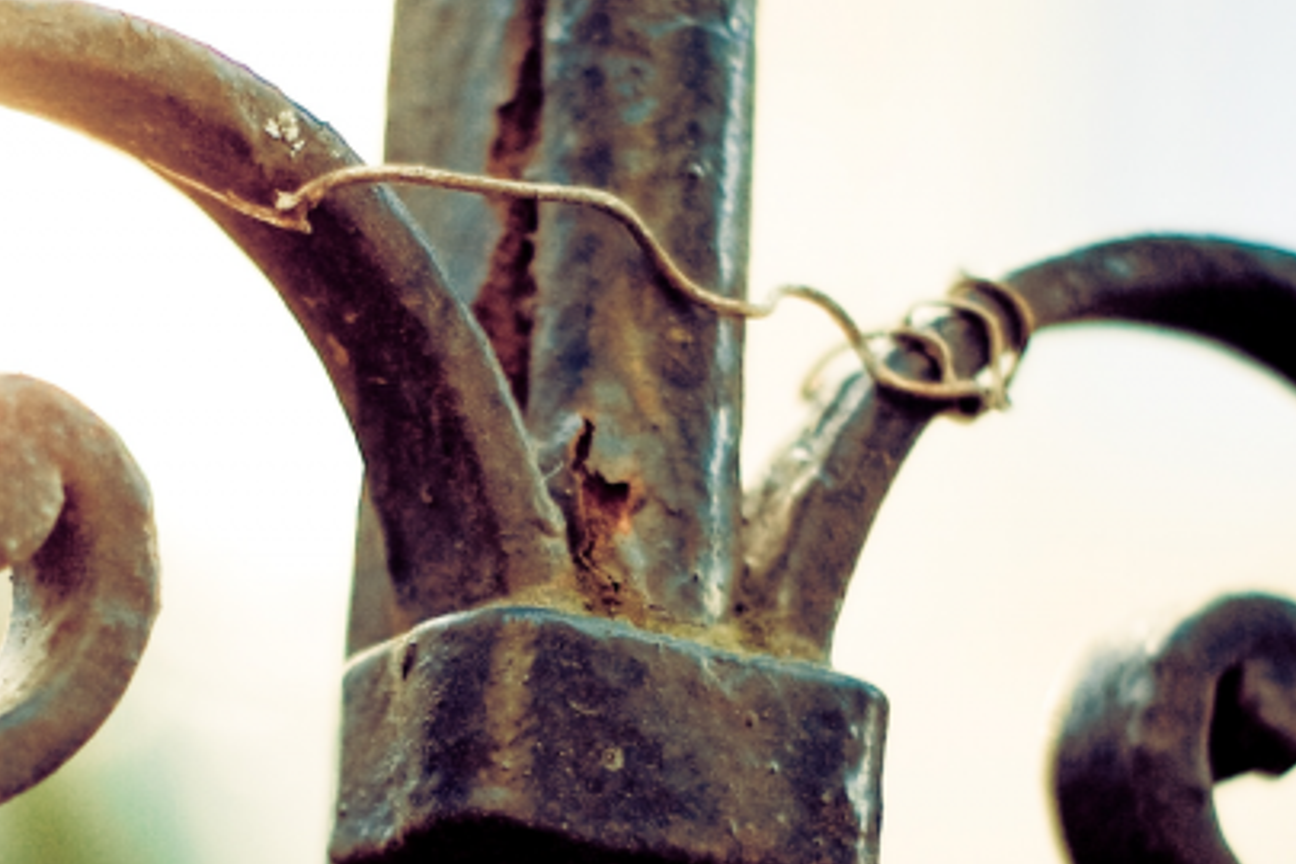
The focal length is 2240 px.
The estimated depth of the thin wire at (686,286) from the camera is 20 cm.
